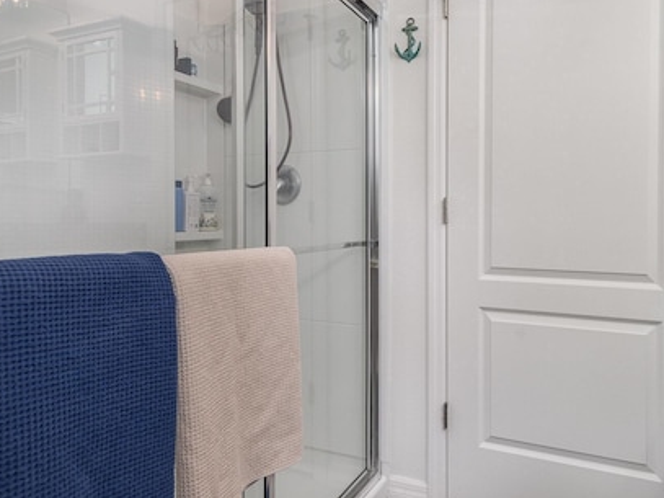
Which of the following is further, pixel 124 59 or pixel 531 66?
pixel 531 66

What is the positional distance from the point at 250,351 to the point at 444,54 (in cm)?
120

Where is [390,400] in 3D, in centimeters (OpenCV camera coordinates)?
(22, 54, 184)

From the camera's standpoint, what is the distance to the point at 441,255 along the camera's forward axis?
170cm

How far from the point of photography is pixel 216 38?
1.12 meters

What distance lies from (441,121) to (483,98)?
16 centimetres

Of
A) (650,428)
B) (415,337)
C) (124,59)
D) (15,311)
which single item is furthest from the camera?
(415,337)

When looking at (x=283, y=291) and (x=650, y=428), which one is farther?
(x=650, y=428)

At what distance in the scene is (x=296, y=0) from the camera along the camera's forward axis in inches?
54.4

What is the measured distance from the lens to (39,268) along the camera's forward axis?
2.19 feet

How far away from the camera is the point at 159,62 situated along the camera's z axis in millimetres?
1030

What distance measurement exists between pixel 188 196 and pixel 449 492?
1361 millimetres

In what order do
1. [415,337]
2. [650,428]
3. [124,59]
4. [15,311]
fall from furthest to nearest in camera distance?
1. [415,337]
2. [650,428]
3. [124,59]
4. [15,311]

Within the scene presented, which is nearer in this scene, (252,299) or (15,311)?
(15,311)

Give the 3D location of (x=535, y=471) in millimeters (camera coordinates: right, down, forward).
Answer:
(663, 713, 1599)

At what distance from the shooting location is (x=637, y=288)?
4.64 ft

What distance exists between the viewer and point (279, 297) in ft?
3.51

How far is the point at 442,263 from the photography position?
1702 millimetres

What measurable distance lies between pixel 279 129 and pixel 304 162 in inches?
6.6

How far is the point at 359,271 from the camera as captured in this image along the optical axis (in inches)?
69.4

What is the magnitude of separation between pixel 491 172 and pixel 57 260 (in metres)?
1.28

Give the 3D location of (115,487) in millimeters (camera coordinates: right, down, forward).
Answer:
(-280, 311, 726)

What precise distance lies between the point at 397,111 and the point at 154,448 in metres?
1.34
